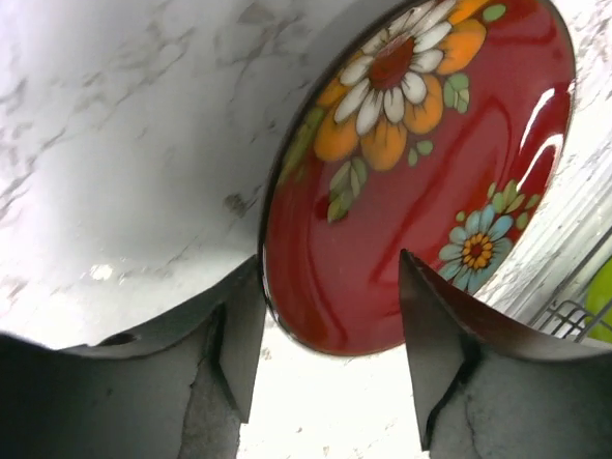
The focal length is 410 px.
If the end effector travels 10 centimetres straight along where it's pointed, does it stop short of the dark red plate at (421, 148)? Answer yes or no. No
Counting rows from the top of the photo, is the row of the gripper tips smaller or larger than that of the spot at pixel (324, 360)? The row number is smaller for the gripper tips.
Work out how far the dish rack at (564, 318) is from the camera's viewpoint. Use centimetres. Roughly 36.4 centimetres.
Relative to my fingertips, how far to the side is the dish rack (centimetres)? Maybe 20.8 centimetres to the right.
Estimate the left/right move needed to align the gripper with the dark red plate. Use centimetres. Something like 3.6 centimetres to the right.
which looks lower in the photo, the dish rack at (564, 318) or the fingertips The dish rack at (564, 318) is lower in the photo.
